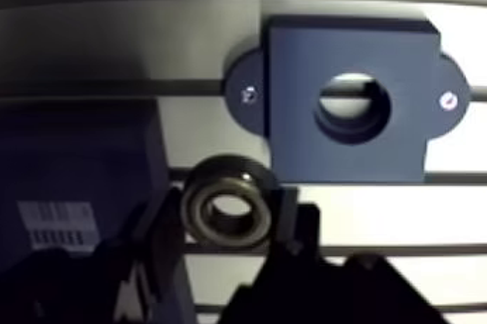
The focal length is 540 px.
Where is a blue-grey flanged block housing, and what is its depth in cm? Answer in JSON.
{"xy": [368, 147], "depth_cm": 25.1}
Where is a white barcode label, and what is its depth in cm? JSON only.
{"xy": [59, 223], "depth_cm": 28.9}
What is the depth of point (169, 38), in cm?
24.9
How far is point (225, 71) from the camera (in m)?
0.257
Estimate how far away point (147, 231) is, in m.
0.140
